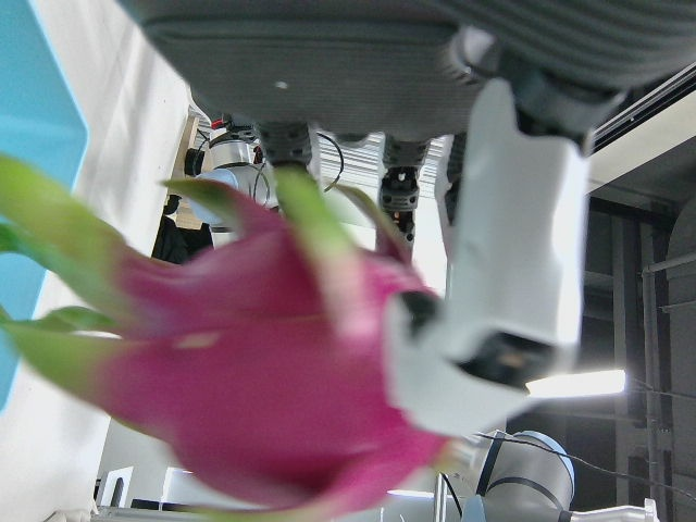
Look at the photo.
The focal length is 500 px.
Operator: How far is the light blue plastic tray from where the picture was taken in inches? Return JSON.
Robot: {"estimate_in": 16.6}
